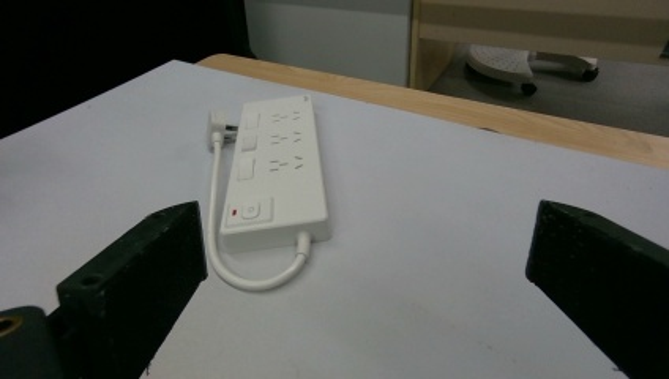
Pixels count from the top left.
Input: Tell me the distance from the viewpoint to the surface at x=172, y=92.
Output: 523 mm.
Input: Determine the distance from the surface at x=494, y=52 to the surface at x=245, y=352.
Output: 1928 mm.
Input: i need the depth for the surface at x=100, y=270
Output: 62 mm.
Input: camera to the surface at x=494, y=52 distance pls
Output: 1738 mm.
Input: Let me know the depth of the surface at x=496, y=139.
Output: 364 mm.
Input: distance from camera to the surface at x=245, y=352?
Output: 219 mm.
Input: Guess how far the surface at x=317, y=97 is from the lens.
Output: 469 mm.
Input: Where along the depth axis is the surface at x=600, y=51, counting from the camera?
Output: 1161 mm.
